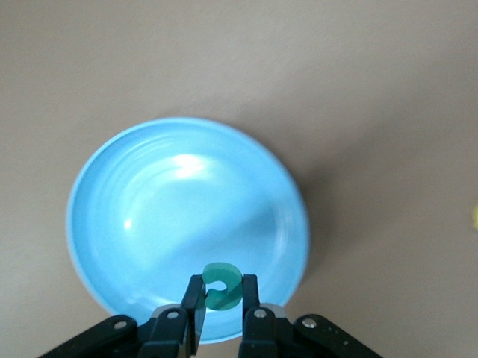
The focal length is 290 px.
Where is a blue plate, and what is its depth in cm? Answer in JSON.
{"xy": [178, 195], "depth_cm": 24.4}
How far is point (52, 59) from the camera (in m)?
0.230
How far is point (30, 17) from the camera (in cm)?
22.4
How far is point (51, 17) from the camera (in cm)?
22.3
